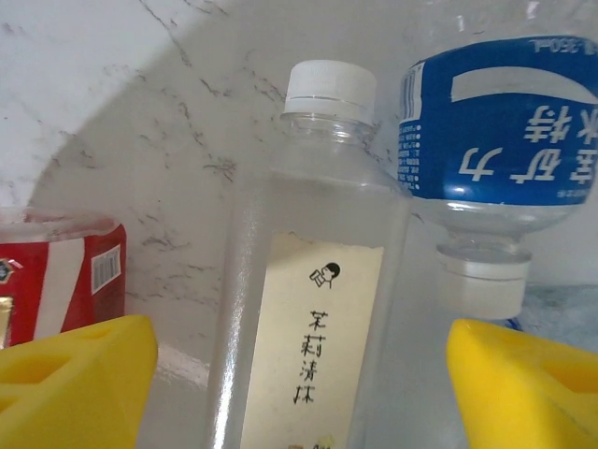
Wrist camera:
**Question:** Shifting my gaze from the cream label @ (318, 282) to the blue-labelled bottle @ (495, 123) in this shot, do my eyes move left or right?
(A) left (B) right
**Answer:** (B)

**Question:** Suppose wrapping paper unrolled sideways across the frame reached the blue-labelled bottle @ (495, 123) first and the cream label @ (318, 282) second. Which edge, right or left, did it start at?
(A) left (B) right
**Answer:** (B)

